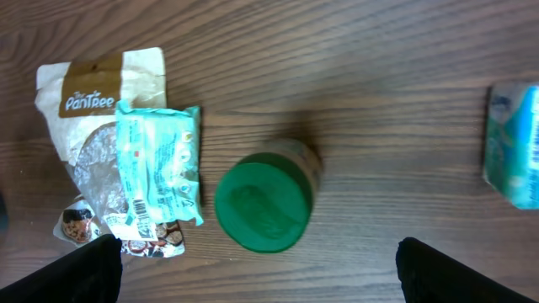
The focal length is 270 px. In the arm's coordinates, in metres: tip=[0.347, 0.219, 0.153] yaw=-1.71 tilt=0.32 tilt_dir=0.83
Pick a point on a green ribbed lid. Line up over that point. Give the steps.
Green ribbed lid: pixel (264, 194)
Where the gripper would land: (306, 166)
Gap right in the picture ≈ -0.023 m
Gap up in the picture ≈ -0.013 m
Picture right, in the arm's axes = (cos(yaw), sin(yaw)) = (cos(-1.71), sin(-1.71)) = (-0.139, -0.990)
Picture up, in the arm's axes = (-sin(yaw), cos(yaw)) = (0.990, -0.139)
Move = gap right · picture right + gap up · picture up = -0.023 · (-0.139, -0.990) + (-0.013) · (0.990, -0.139) = (-0.010, 0.025) m
Goal = tip + move = (0.347, 0.219) + (-0.010, 0.025) = (0.337, 0.244) m
Distance to move = √((-0.010)² + 0.025²) = 0.027 m
Lined up before moving (within 0.02 m)? 0.027 ≥ 0.02, so no
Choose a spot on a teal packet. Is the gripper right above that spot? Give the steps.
Teal packet: pixel (156, 131)
Where the gripper would land: (306, 166)
Gap right in the picture ≈ -0.136 m
Gap up in the picture ≈ 0.014 m
Picture right, in the arm's axes = (cos(yaw), sin(yaw)) = (cos(-1.71), sin(-1.71)) = (-0.139, -0.990)
Picture up, in the arm's axes = (-sin(yaw), cos(yaw)) = (0.990, -0.139)
Move = gap right · picture right + gap up · picture up = -0.136 · (-0.139, -0.990) + 0.014 · (0.990, -0.139) = (0.033, 0.133) m
Goal = tip + move = (0.347, 0.219) + (0.033, 0.133) = (0.380, 0.352) m
Distance to move = √(0.033² + 0.133²) = 0.137 m
Lined up (within 0.02 m)? 0.137 ≥ 0.02, so no
